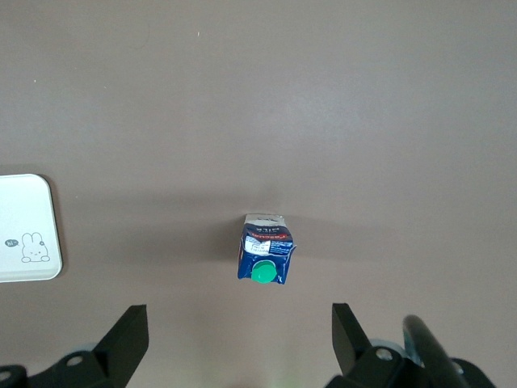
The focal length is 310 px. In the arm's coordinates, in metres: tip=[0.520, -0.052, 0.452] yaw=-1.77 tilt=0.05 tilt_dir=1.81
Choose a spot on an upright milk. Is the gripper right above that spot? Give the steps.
Upright milk: pixel (266, 259)
Where the gripper would land: (264, 193)
Gap right in the picture ≈ 0.008 m
Gap up in the picture ≈ -0.064 m
Picture right, in the arm's axes = (cos(yaw), sin(yaw)) = (cos(-1.77), sin(-1.77)) = (-0.198, -0.980)
Picture up, in the arm's axes = (-sin(yaw), cos(yaw)) = (0.980, -0.198)
Move = gap right × picture right + gap up × picture up = 0.008 × (-0.198, -0.980) + (-0.064) × (0.980, -0.198) = (-0.064, 0.005) m
New position = tip + move = (0.520, -0.052) + (-0.064, 0.005) = (0.456, -0.047) m
Length of the move = √((-0.064)² + 0.005²) = 0.064 m
Lined up (within 0.02 m)? 0.064 ≥ 0.02, so no
